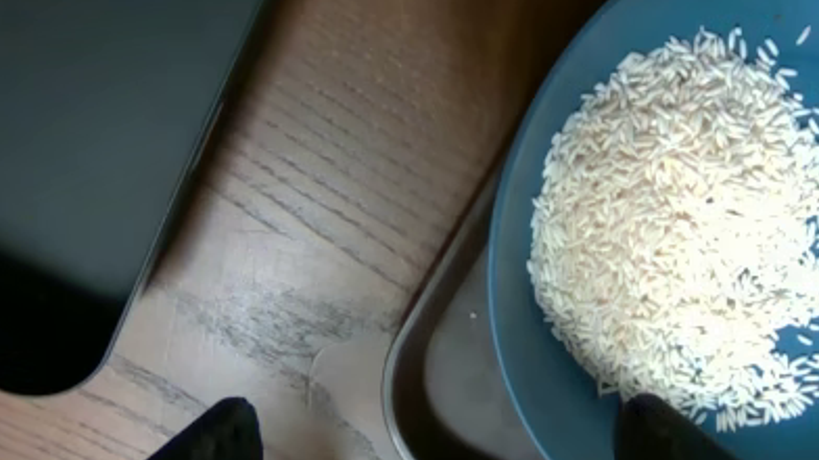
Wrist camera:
left or right to line up w/ the rice near (688, 260)? Answer in JSON.
Answer: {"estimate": "right"}
Give the along-axis distance from the fingertip plane to the rice near (688, 260). Use m. No need to be exact. Answer in JSON.
Answer: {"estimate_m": 0.12}
